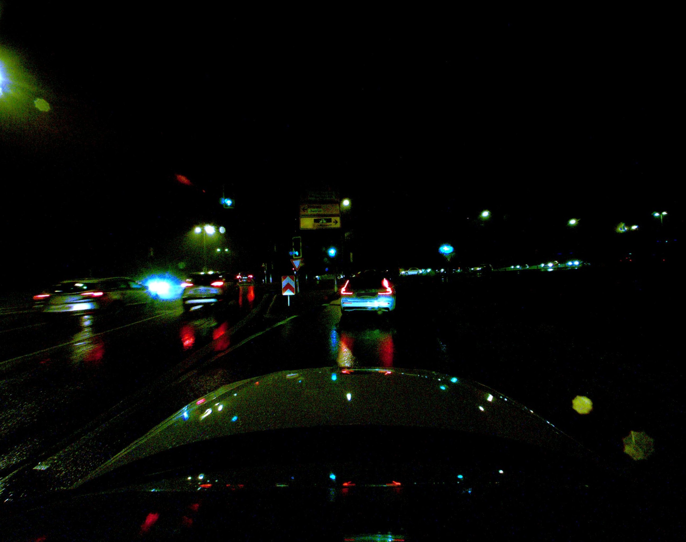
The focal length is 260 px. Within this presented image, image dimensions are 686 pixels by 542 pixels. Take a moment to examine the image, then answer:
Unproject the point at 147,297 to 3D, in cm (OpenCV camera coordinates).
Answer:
(-851, 118, 1089)

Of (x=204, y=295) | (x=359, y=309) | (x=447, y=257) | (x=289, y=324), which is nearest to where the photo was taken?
(x=289, y=324)

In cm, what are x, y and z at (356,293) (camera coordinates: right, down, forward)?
(25, 70, 774)

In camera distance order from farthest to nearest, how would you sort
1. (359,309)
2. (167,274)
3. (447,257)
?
(447,257) → (167,274) → (359,309)

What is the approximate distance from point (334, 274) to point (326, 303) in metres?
29.1

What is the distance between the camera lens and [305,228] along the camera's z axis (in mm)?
15455

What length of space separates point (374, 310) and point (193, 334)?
22.5ft

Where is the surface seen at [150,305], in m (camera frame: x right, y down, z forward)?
(-8.59, 1.56, 11.17)

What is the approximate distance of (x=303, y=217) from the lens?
1545cm

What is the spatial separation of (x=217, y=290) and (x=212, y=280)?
0.43 metres

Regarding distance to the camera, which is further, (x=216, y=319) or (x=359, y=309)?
(x=216, y=319)

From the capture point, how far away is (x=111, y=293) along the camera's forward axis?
28.6ft

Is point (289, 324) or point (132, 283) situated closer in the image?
point (289, 324)

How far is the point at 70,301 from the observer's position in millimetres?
7617

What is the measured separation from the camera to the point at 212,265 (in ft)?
32.6

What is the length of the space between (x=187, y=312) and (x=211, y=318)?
1.40 metres

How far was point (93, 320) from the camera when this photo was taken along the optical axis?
8.05 meters

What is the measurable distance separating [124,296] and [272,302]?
5.44 m

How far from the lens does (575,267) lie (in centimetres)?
2496

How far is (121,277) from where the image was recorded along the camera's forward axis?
9.79 meters

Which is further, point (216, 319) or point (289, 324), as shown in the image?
point (216, 319)

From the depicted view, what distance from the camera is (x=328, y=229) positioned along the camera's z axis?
18.0m

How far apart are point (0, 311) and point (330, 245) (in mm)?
29516
